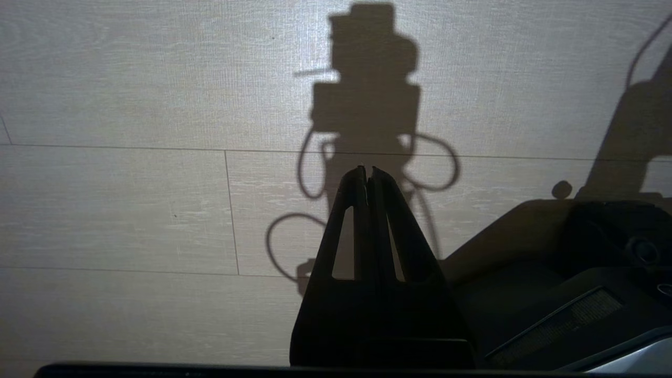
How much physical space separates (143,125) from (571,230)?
58.2 centimetres

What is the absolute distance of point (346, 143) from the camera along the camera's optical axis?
43.7 centimetres

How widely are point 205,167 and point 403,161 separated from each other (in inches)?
10.40

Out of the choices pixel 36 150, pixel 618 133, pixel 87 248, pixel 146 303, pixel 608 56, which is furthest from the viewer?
pixel 146 303

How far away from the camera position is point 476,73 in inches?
15.80

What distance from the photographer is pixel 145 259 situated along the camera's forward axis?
1.692 feet

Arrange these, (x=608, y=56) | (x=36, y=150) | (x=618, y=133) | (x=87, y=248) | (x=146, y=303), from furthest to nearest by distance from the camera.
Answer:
(x=146, y=303)
(x=87, y=248)
(x=36, y=150)
(x=618, y=133)
(x=608, y=56)

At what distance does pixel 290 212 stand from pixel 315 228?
4.1 cm

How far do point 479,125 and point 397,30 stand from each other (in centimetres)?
15.4

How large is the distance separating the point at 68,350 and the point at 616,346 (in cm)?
78.7

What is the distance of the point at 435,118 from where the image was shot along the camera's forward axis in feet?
1.39

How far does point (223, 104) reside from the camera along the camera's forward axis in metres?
0.42

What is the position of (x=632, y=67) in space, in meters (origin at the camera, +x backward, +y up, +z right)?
(-0.394, 0.148, 0.348)

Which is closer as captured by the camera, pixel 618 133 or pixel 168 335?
pixel 618 133

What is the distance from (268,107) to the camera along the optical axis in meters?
0.42

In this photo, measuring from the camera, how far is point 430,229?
18.96 inches

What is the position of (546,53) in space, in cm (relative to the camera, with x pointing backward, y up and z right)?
(-39.0, 16.3, 24.4)

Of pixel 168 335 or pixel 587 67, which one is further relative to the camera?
pixel 168 335

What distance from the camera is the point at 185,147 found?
1.457 feet

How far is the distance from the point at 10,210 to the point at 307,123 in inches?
18.09

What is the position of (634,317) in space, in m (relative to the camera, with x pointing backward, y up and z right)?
(-0.252, -0.093, 0.224)

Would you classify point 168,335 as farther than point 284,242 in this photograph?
Yes

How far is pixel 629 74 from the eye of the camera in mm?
398
